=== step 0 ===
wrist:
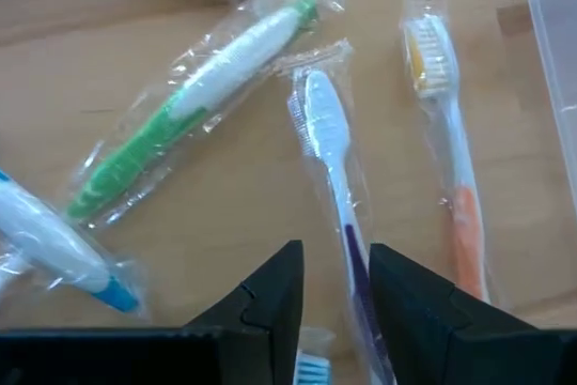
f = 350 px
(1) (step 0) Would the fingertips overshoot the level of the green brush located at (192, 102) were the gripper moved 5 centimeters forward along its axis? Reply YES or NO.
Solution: YES.
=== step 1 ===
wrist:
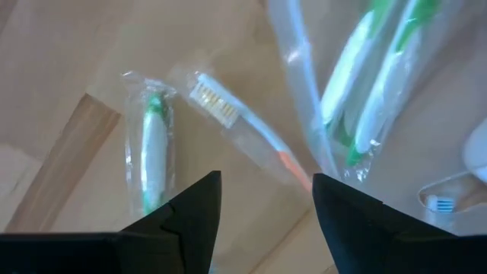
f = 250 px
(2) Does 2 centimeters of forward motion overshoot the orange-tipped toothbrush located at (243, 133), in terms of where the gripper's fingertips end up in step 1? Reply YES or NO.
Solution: NO.
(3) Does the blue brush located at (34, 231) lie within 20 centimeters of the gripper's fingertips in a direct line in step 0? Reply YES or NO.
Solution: YES.
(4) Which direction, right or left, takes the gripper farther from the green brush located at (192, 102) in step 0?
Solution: Right.
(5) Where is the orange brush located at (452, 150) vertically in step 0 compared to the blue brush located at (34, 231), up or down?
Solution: Up.
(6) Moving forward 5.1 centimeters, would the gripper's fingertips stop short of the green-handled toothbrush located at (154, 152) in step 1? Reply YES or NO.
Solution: NO.
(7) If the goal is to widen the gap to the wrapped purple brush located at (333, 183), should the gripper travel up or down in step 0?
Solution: Down.
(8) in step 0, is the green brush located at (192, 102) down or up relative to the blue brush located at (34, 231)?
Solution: Up.
